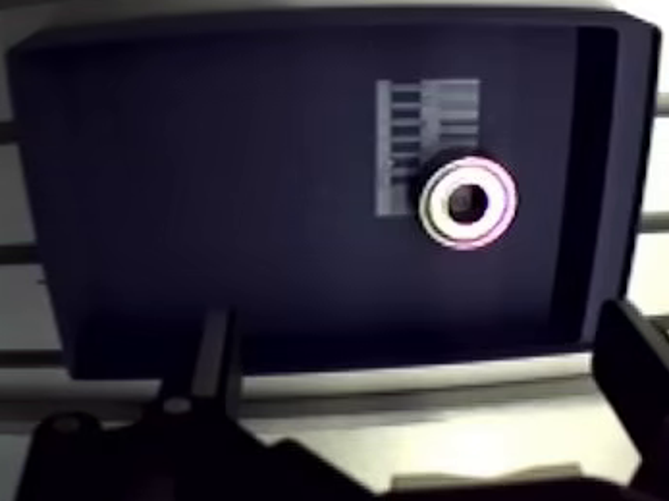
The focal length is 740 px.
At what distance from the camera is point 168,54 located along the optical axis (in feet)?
0.77

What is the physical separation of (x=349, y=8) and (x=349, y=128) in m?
0.04

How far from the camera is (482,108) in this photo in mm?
250

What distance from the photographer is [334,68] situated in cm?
24.1

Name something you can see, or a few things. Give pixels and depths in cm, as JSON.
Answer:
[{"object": "dark tray", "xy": [193, 158], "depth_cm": 25.3}]

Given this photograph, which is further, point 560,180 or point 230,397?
point 560,180

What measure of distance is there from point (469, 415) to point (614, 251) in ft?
0.33

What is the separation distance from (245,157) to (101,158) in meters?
0.05

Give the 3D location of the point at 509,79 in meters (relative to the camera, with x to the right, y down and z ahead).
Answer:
(0.061, -0.059, 0.247)

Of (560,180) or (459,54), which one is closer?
(459,54)

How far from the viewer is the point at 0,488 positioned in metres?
0.31

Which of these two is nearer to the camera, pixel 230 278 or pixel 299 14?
pixel 299 14

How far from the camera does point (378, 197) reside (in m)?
0.26

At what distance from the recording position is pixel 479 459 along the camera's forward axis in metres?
0.33

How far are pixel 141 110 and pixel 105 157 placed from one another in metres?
0.02

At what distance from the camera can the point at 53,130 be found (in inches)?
9.11

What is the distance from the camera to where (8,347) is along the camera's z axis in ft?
0.95

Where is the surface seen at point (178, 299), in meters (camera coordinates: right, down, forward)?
(-0.059, 0.019, 0.276)
